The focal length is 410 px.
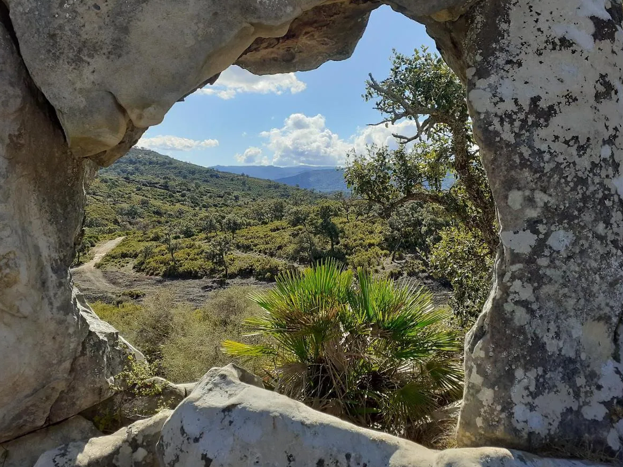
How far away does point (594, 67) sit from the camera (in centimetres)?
372

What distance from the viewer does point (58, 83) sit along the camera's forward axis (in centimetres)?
376

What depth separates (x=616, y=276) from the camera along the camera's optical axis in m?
3.38

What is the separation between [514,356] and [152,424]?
125 inches

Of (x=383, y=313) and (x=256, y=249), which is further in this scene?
(x=256, y=249)

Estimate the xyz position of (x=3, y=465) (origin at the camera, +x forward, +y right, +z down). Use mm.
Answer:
(4097, -3071, 2321)

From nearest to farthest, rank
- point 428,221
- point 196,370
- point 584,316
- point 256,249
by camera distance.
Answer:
point 584,316 < point 196,370 < point 428,221 < point 256,249

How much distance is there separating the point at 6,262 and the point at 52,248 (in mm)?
538

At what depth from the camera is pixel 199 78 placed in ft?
13.6

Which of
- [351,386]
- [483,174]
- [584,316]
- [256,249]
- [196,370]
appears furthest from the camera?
[256,249]

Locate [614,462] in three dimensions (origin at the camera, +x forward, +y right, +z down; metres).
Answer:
(2.89, 2.15, 1.63)

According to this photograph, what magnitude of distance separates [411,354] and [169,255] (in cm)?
3442

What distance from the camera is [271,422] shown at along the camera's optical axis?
291cm

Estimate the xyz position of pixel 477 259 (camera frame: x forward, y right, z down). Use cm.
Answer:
(734, 298, 47)

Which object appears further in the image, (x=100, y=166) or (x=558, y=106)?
(x=100, y=166)

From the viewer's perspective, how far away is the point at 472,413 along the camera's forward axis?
3341 mm

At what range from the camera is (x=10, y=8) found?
3.69 m

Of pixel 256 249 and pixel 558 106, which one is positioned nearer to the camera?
pixel 558 106

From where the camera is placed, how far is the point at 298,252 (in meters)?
33.1

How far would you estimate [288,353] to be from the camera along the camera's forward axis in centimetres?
502

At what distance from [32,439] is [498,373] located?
4671mm

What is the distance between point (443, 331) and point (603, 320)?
178 centimetres

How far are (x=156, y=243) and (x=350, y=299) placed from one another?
40969 millimetres
